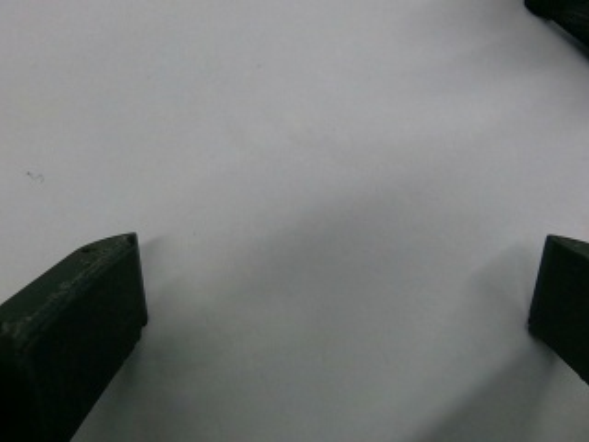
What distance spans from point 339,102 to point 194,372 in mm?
93

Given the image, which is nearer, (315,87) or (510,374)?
(510,374)

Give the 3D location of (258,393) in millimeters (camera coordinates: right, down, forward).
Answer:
(-9, 41, 95)

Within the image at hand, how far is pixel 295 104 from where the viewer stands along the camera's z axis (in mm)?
133

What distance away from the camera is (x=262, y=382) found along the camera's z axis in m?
0.096

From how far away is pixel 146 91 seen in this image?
138 millimetres

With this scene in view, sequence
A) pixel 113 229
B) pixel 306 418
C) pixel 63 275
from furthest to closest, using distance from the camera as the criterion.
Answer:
pixel 113 229 > pixel 306 418 > pixel 63 275

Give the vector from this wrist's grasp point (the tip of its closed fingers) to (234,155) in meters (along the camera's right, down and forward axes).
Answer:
(-0.030, -0.028, 0.011)

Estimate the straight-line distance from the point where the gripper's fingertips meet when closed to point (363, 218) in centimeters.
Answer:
1.2

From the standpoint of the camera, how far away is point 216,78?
0.139 metres

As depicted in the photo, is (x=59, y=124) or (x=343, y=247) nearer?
(x=343, y=247)

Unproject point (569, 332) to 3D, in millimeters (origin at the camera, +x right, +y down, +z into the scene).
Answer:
(53, 21, 75)

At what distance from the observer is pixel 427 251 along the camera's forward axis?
109 millimetres

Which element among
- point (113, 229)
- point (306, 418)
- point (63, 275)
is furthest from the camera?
point (113, 229)

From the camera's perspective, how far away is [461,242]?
0.359ft

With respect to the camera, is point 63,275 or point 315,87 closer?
point 63,275

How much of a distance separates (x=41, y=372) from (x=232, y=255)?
0.058 metres

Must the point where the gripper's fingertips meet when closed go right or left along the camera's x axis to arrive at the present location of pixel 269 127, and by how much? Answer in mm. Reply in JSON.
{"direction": "left", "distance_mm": 20}

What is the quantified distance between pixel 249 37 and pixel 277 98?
3.2 cm

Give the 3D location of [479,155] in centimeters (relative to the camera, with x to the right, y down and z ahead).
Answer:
(5.7, -2.0, 12.1)

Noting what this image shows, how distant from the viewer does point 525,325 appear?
9.9 cm

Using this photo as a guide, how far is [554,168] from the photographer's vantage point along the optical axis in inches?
4.66

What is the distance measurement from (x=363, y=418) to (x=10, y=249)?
0.106m

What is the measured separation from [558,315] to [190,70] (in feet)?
0.429

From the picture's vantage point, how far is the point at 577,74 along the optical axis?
133 mm

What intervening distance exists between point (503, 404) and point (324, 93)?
103mm

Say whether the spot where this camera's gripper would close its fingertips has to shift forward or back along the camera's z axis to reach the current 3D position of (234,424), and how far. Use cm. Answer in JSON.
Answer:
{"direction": "back", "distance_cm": 2.0}
